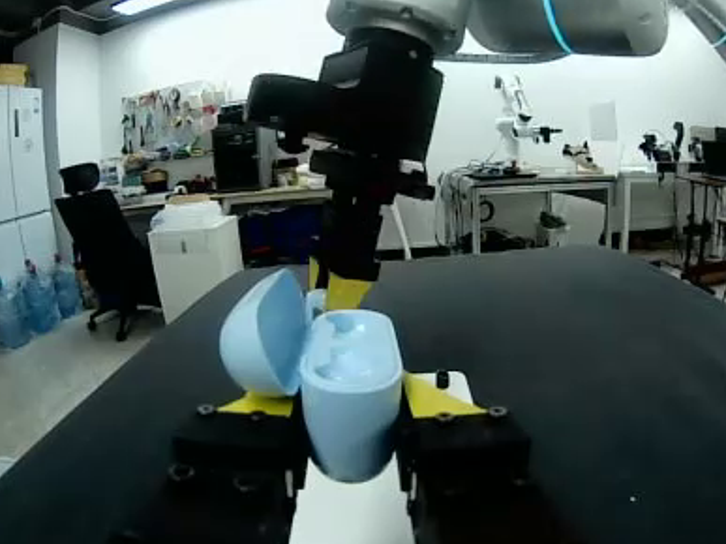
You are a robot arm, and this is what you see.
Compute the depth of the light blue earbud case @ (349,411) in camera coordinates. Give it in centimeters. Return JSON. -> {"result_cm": 8.8}
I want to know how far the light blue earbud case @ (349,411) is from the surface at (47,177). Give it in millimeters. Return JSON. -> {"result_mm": 3725}
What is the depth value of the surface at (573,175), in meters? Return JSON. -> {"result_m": 2.091}
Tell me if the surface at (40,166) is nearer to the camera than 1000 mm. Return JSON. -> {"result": false}
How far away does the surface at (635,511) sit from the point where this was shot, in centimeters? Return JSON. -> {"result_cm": 15.1}
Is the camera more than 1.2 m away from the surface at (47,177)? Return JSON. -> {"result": true}
